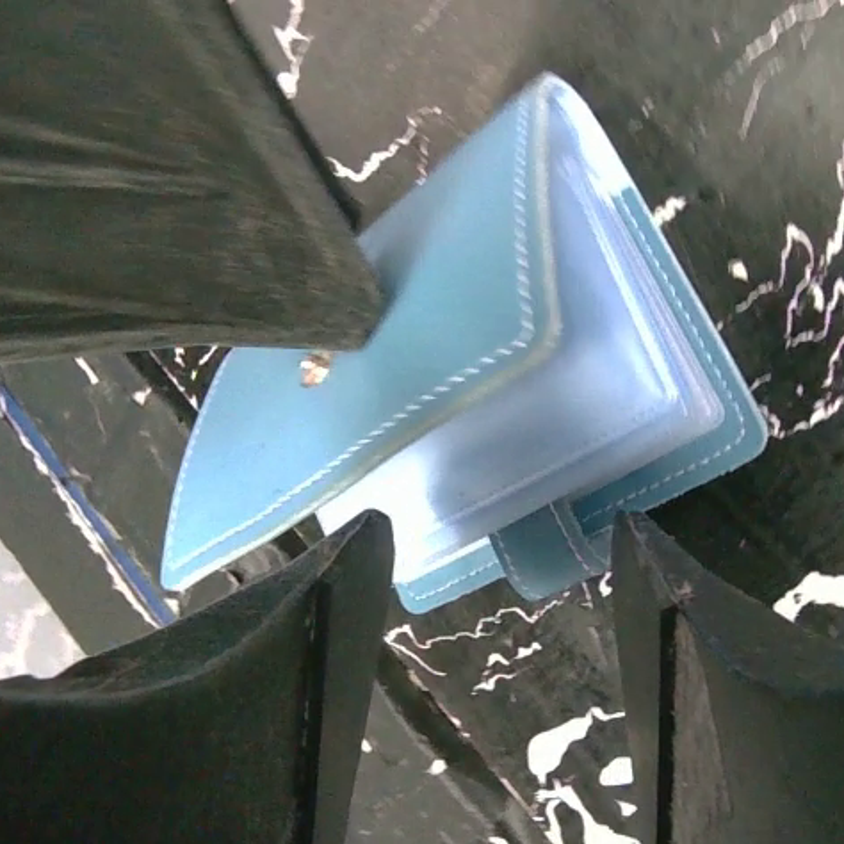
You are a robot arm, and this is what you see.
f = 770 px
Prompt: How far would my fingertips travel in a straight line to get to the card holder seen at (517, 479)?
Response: Something like 1.1 cm.

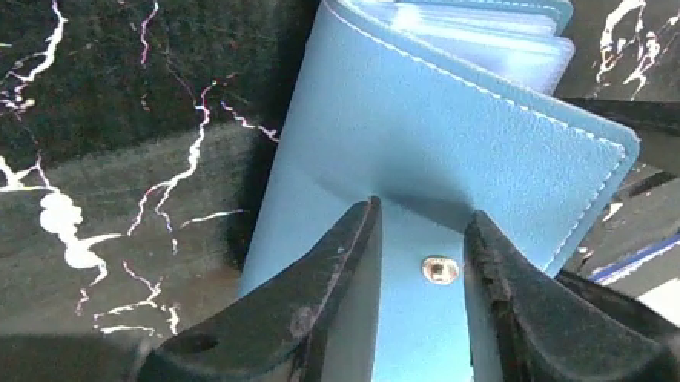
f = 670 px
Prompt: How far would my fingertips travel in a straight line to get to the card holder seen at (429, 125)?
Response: Something like 2.1 cm.

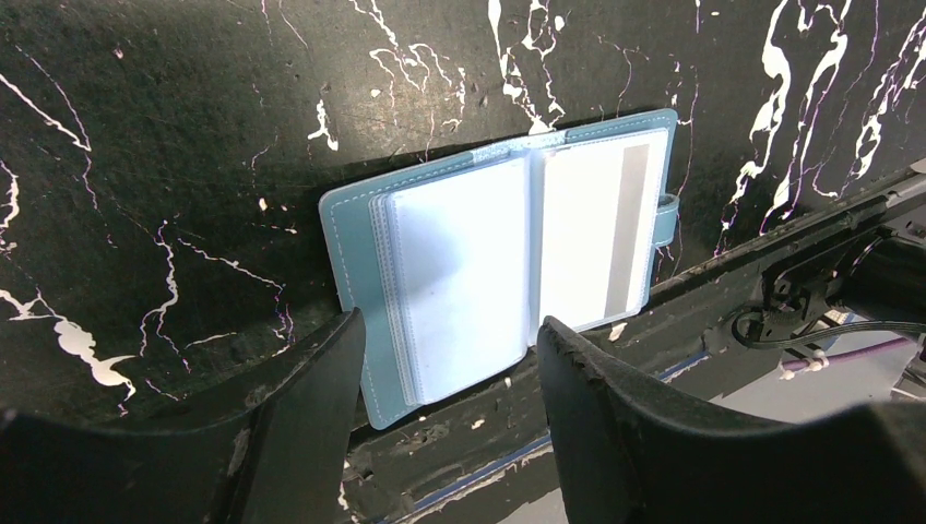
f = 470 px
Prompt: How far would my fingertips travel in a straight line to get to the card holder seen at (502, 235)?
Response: Something like 4.8 cm.

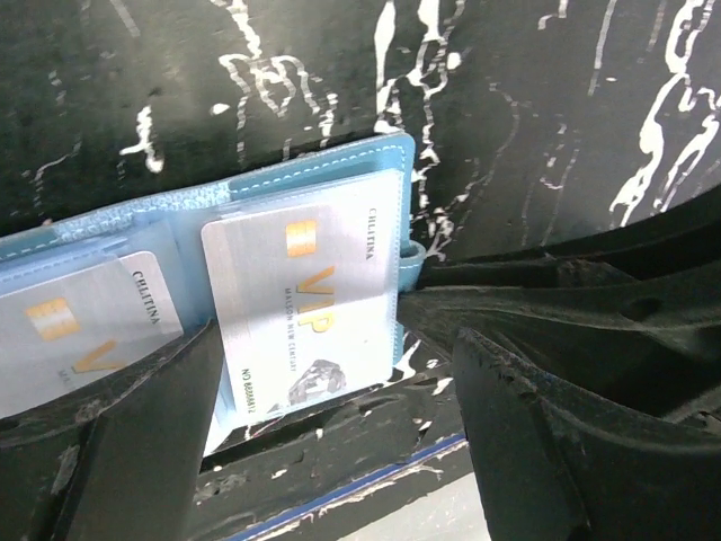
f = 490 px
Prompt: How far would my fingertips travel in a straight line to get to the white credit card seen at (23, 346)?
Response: Something like 8.3 cm.

